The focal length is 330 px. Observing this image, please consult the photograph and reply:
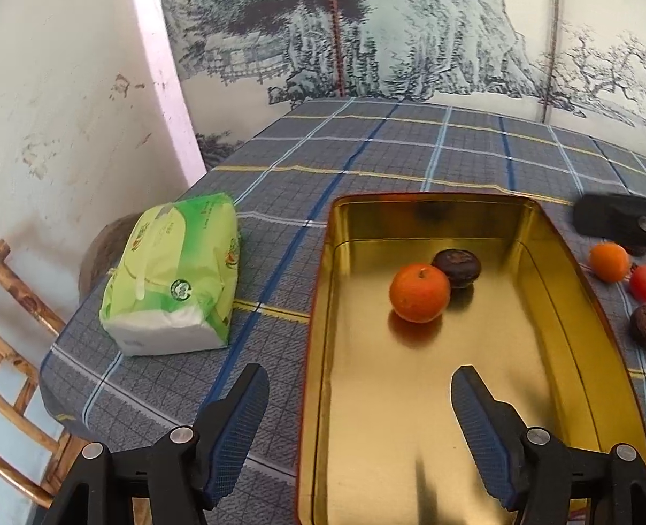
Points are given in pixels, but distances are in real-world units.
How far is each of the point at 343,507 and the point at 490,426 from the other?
4.53 inches

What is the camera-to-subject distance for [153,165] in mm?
908

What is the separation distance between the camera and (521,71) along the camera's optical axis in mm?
550

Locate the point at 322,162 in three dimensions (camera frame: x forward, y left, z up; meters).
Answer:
(0.425, 0.002, 0.132)

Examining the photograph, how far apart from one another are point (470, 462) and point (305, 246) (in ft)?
0.726

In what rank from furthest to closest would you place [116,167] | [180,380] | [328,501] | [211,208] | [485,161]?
[116,167] → [485,161] → [211,208] → [180,380] → [328,501]

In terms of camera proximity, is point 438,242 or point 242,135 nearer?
point 438,242

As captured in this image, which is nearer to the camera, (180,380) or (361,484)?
(361,484)

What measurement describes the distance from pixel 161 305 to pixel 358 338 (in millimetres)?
137

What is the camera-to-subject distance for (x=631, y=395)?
105mm

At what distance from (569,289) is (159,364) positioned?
12.18 inches

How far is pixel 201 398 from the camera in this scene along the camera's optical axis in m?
0.199

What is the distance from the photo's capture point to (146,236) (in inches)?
9.04

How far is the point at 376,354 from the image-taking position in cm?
20.7

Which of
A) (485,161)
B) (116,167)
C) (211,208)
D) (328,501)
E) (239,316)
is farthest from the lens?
(116,167)

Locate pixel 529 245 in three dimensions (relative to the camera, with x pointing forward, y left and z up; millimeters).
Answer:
(245, -178, 17)

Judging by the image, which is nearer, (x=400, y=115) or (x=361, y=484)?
(x=361, y=484)

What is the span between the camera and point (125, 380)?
21.4cm

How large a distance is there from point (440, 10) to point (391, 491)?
31.28 inches

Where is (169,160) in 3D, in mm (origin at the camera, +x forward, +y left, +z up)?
(961, 507, 335)

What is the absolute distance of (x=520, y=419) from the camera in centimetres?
7.0

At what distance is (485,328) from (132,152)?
990 mm

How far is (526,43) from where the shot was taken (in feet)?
1.636
